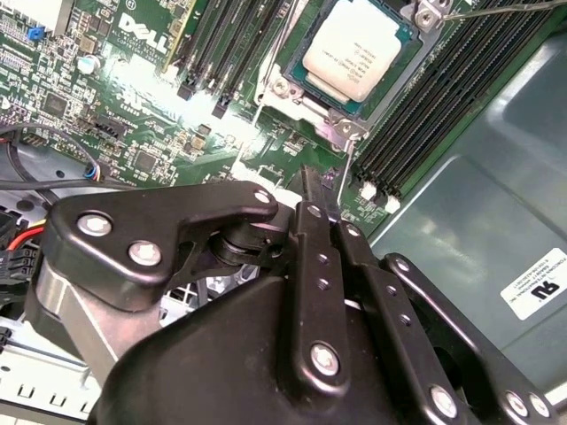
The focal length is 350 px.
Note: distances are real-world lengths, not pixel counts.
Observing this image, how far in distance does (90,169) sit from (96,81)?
0.168 feet

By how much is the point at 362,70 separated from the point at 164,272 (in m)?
0.17

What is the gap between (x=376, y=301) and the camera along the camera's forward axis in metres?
0.09

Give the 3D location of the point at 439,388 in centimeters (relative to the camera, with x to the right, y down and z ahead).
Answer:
(3.1, 3.5, 6.8)

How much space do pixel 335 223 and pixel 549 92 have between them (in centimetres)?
15.1

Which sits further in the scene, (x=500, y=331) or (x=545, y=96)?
(x=545, y=96)

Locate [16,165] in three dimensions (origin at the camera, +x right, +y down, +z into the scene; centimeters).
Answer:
(-16.6, -2.8, 21.7)

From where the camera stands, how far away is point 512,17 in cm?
18.6

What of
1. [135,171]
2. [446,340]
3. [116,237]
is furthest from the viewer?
[135,171]

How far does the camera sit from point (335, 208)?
0.454 feet

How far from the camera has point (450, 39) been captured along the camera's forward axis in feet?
0.63

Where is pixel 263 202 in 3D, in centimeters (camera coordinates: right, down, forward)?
(-0.6, -0.3, 11.2)

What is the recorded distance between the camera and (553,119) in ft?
0.57

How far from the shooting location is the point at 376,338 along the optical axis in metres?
0.08

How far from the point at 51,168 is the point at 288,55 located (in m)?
0.18

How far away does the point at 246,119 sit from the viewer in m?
0.21

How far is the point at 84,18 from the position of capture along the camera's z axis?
0.592 feet

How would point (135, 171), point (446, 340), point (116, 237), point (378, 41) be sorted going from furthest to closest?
point (135, 171) → point (378, 41) → point (446, 340) → point (116, 237)

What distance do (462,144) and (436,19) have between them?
0.251 ft

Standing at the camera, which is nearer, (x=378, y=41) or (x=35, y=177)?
(x=378, y=41)

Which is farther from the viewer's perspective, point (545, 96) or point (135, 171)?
point (135, 171)

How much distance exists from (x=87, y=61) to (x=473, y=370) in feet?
0.72

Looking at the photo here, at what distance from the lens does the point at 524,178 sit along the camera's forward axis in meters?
0.17
